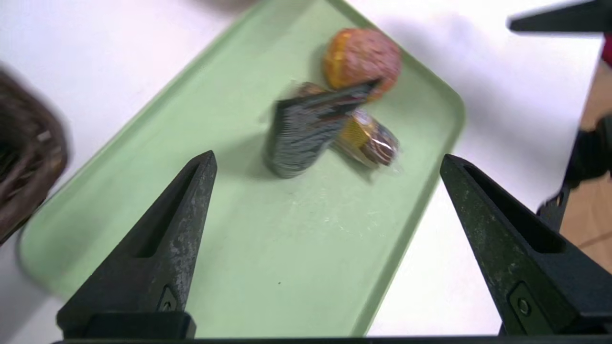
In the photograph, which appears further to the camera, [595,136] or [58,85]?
[595,136]

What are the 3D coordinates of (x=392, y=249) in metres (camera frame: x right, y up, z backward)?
(0.086, -0.074, -0.304)

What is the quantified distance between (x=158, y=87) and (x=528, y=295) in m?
0.298

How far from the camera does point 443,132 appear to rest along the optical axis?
360mm

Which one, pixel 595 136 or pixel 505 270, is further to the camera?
pixel 595 136

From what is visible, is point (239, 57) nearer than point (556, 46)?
Yes

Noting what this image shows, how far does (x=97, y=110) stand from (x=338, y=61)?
219mm

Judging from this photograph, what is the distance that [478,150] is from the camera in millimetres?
370

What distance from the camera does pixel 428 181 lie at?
1.102ft

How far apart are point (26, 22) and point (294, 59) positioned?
0.240 m

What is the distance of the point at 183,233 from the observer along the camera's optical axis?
8.7cm

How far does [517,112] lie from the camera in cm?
40.6

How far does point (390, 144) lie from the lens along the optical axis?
294 millimetres

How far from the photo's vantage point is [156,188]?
256mm

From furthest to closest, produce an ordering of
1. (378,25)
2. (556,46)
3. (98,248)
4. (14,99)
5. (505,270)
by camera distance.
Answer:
(556,46)
(378,25)
(98,248)
(14,99)
(505,270)

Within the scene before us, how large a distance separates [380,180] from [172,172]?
0.656 feet

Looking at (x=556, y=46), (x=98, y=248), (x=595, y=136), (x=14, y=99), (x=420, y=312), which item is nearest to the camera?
(x=14, y=99)

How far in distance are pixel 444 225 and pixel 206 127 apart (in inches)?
10.39

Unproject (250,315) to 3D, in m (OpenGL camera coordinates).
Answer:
(-0.045, -0.116, -0.252)

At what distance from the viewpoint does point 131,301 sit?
63 millimetres

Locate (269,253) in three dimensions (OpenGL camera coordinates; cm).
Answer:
(-3.1, -6.9, -26.9)

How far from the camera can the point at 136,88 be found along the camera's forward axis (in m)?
0.274

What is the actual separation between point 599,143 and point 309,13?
1.381 ft
